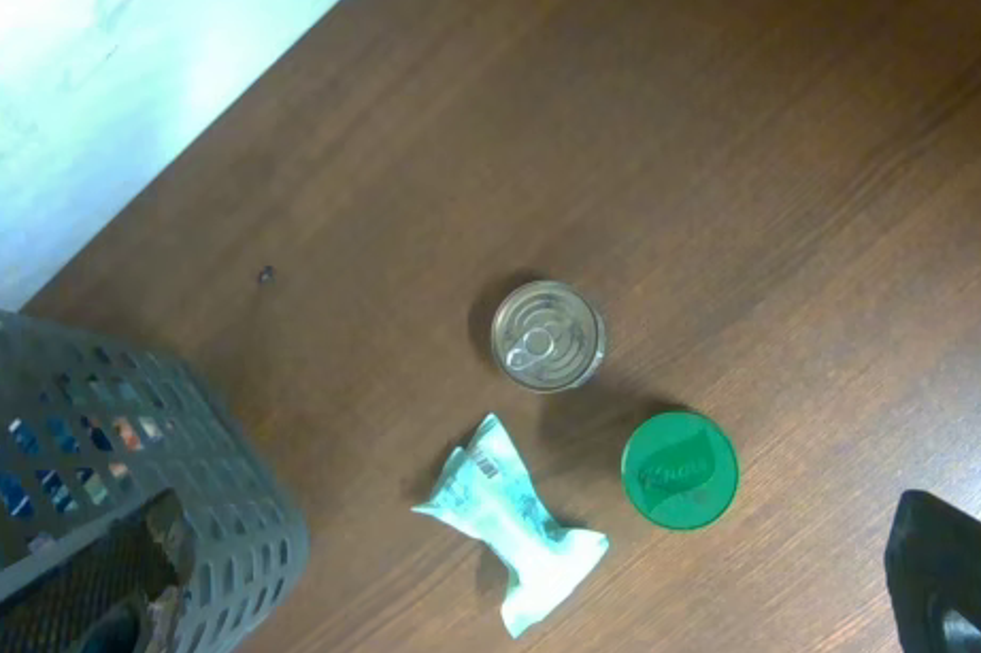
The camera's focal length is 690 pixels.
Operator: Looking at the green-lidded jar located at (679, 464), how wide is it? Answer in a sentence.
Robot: For the green-lidded jar located at (679, 464), the width is 6.5 centimeters.
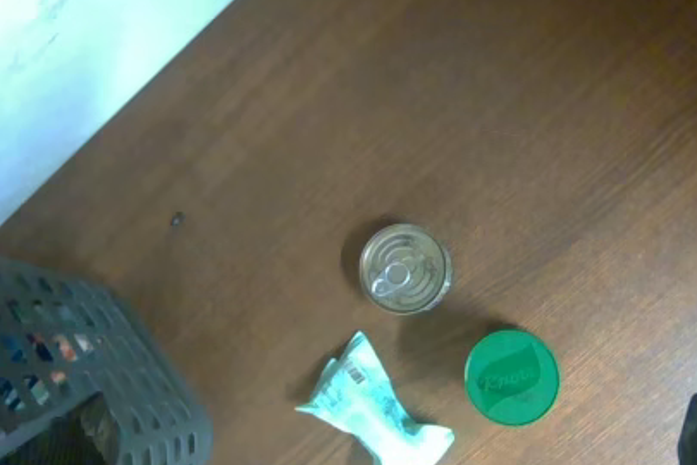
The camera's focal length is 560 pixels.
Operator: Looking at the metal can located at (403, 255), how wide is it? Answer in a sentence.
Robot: For the metal can located at (403, 255), the width is 7.7 centimeters.
